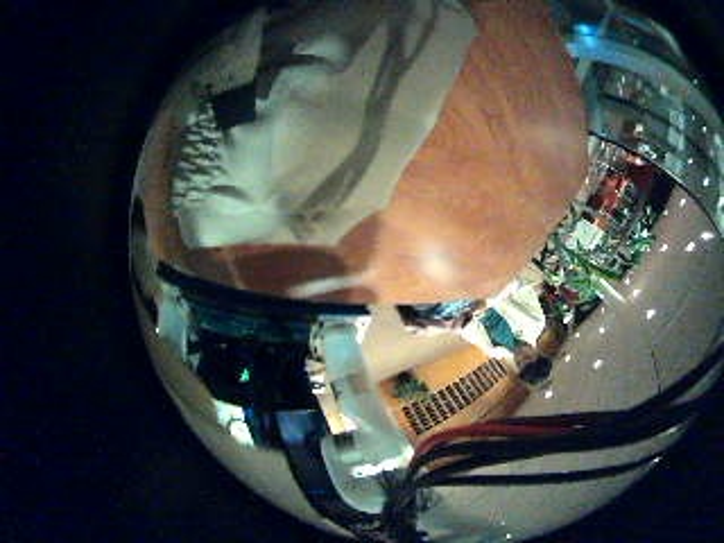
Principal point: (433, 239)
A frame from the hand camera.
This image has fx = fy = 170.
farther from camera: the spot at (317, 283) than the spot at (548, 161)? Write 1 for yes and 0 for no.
0
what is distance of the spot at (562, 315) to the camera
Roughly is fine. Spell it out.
Five thousand five hundred thirty millimetres
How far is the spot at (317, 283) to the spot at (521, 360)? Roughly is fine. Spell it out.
One thousand seventy-one millimetres
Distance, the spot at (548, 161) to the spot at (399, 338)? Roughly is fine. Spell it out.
Two thousand six hundred thirty-six millimetres
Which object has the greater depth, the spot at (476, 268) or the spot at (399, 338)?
The spot at (399, 338)
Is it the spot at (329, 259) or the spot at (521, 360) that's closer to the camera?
The spot at (329, 259)
